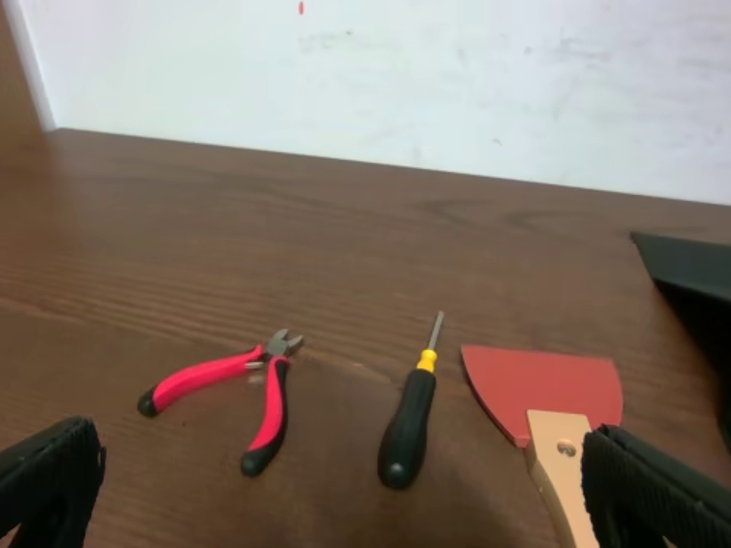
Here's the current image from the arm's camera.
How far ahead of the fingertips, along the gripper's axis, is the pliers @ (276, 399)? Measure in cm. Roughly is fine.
That'd be 16 centimetres.

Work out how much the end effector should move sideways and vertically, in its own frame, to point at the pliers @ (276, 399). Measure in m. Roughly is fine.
The gripper should go 0.04 metres to the left and 0.12 metres down.

